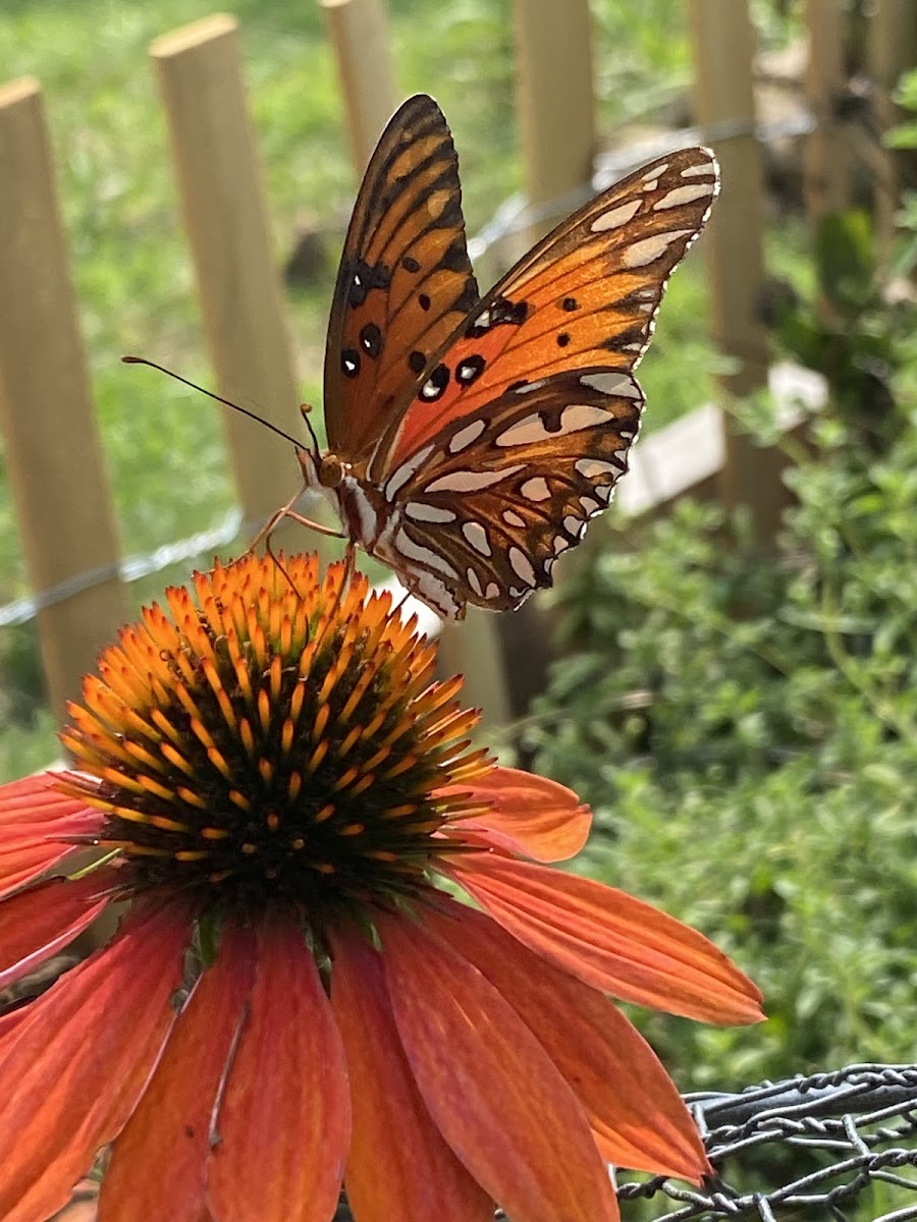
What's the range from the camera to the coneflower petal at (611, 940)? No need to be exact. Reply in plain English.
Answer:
In camera coordinates, the coneflower petal at (611, 940) has a depth of 19 cm.
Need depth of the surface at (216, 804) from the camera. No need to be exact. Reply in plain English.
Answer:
From the look of it, the surface at (216, 804) is 19 cm from the camera.
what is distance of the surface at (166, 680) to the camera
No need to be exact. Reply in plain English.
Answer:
The camera depth at the surface at (166, 680) is 20 cm.
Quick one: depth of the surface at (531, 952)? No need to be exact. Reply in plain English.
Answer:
The range from the camera to the surface at (531, 952) is 19 cm.
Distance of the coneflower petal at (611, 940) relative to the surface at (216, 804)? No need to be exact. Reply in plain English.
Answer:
The coneflower petal at (611, 940) lies at a distance from the surface at (216, 804) of about 3 cm.
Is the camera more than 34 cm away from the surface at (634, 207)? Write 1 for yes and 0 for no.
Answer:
0
